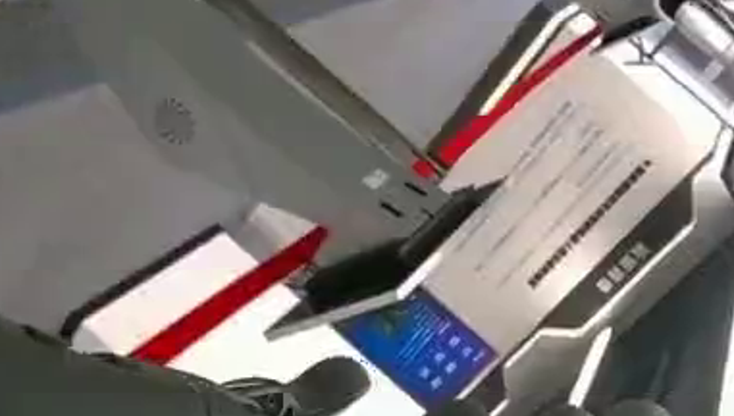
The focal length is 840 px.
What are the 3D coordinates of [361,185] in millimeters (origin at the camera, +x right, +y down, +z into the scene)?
(-5, -39, 1505)

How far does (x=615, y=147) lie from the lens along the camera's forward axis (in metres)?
7.359

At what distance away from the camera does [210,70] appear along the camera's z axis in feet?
5.043

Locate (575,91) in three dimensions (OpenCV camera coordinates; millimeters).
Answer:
(1905, -1062, 7438)

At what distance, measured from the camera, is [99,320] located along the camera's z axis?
3.470 meters

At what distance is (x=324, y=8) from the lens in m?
3.309

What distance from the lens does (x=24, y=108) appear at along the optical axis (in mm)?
2143

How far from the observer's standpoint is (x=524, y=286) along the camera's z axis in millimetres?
8086

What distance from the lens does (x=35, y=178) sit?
2.399 metres

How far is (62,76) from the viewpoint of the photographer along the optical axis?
7.169 ft

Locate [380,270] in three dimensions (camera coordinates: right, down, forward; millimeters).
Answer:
(27, 104, 1392)

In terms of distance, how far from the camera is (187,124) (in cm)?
156.2
